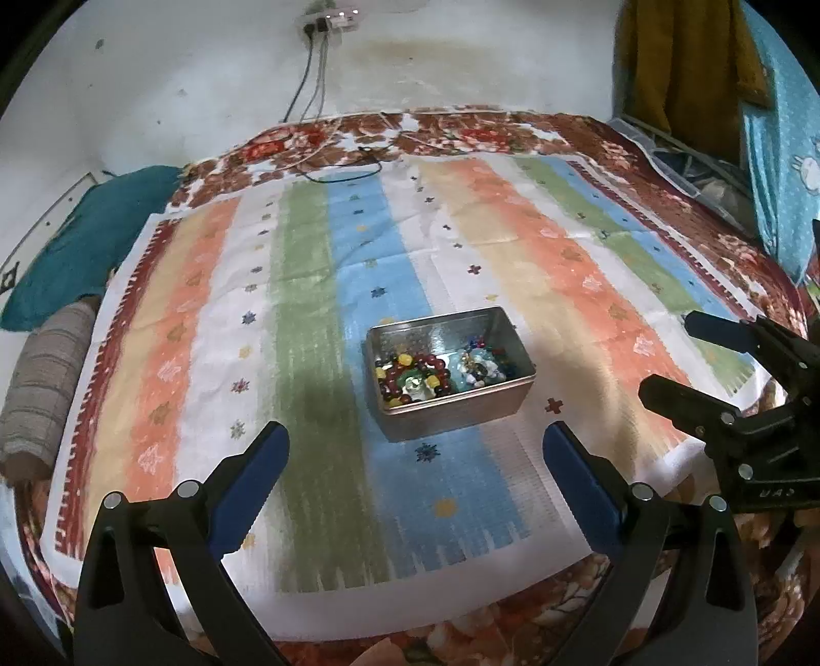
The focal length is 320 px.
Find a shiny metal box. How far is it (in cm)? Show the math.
Location: (442, 334)
Edge pixels: (437, 315), (460, 427)
Size in the image = sqrt((460 - 437)**2 + (427 - 315)**2) = 114 px
True size ~ 11.1 cm
Depth = focal length * true size / size in the image = 320 * 11.1 / 114 = 31.2 cm
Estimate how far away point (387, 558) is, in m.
0.21
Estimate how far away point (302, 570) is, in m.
0.20
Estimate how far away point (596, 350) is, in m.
0.35
